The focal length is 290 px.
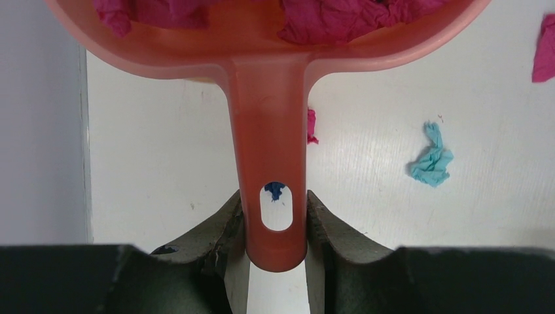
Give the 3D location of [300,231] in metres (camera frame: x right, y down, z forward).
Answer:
(0.008, 0.028, 0.112)

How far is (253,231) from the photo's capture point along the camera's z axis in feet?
0.362

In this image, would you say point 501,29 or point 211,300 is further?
point 501,29

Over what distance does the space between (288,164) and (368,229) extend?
1.097 ft

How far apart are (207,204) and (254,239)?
322 millimetres

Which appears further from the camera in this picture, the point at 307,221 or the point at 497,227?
the point at 497,227

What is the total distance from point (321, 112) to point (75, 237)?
0.423 meters

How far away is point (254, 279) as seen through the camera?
42.8 cm

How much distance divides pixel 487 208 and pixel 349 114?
228 millimetres

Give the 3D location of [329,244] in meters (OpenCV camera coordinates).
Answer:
(0.013, 0.023, 0.076)

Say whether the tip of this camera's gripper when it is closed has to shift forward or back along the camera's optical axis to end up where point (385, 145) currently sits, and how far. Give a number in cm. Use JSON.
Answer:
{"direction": "forward", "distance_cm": 23.0}

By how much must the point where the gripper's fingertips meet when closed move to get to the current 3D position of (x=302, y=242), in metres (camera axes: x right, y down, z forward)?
(0.010, 0.015, -0.036)

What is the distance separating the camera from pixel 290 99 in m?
0.094

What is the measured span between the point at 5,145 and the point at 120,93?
0.465 feet

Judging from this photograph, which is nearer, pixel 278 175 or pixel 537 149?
pixel 278 175

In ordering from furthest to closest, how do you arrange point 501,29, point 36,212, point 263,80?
point 36,212 > point 501,29 > point 263,80

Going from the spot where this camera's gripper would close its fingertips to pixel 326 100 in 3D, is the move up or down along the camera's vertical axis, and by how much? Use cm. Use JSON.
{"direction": "up", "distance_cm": 9.7}

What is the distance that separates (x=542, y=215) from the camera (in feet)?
1.231

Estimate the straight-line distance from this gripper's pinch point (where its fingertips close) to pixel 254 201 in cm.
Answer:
4.4

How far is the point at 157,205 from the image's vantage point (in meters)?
0.424

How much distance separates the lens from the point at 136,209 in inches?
16.85

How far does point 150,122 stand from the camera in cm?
40.5

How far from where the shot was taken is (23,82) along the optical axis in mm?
337

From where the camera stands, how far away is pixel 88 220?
0.438m

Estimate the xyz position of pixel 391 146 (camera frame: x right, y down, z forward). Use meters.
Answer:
(0.147, -0.018, 0.379)

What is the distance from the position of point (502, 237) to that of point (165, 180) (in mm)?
479

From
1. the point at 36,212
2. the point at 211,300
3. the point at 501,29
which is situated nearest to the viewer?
the point at 211,300
